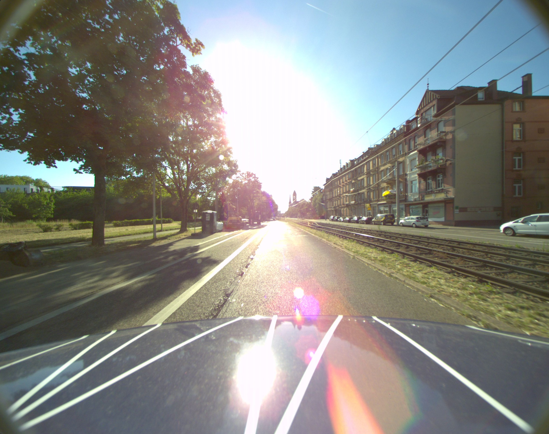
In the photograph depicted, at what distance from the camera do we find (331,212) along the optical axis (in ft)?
257

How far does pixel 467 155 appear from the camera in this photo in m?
23.7

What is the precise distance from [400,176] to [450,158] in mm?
9773

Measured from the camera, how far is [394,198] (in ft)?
115

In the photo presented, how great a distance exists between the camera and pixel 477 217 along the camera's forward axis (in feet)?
78.1

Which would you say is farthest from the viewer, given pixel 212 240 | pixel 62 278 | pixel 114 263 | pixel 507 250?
pixel 212 240

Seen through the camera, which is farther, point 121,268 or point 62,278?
point 121,268

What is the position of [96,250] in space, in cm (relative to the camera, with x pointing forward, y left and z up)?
(944, 876, -152)

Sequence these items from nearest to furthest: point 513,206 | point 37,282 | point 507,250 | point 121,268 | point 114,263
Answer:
1. point 37,282
2. point 121,268
3. point 114,263
4. point 507,250
5. point 513,206

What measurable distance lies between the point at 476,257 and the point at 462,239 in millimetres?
8164

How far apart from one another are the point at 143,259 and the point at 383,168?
44.0 meters

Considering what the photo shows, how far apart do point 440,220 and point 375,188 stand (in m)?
18.3

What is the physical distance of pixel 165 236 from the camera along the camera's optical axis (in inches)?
616

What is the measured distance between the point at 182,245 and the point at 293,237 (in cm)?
800

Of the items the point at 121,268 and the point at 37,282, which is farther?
the point at 121,268

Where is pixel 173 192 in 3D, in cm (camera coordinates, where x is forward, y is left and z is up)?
(1953, 1031, 270)

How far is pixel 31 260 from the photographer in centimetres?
616

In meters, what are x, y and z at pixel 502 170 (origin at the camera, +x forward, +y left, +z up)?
(23.50, -27.62, 5.98)

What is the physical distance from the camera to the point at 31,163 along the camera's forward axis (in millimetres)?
6862

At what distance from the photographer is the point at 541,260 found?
6760mm

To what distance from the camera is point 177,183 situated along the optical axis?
20.1m

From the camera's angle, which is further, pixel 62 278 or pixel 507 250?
pixel 507 250

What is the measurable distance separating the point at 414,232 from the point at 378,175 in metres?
27.2
